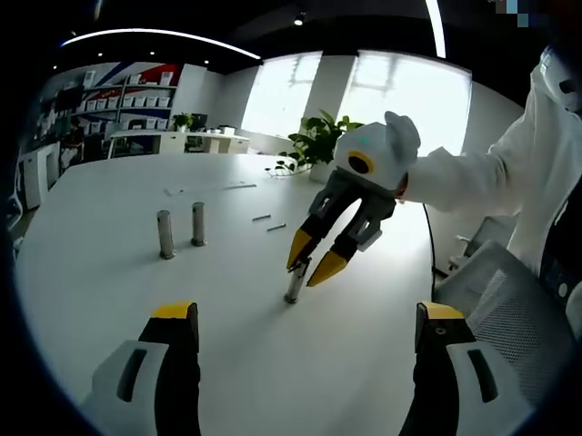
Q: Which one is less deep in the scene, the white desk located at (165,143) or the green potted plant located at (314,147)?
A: The green potted plant.
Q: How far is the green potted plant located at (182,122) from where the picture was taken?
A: About 247.6 cm.
